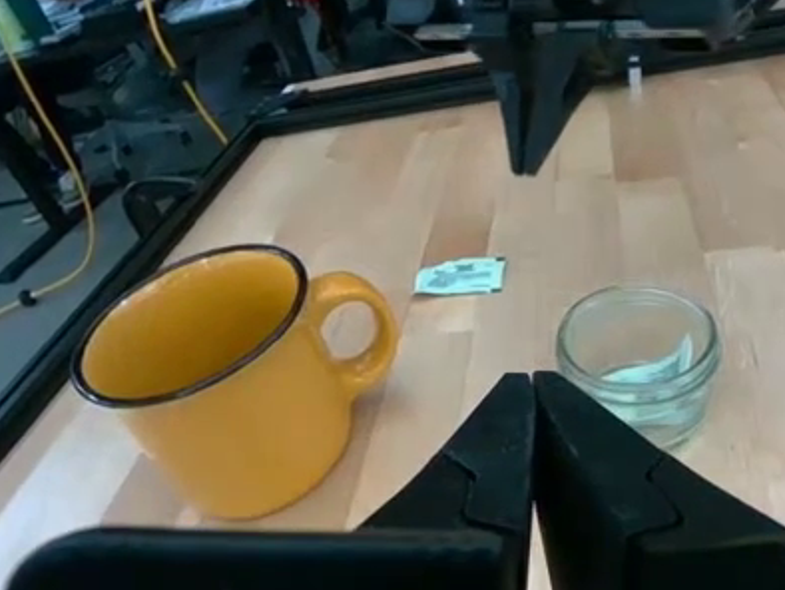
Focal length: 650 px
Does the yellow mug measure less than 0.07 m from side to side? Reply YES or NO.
NO.

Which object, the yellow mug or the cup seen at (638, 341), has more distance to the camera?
The cup.

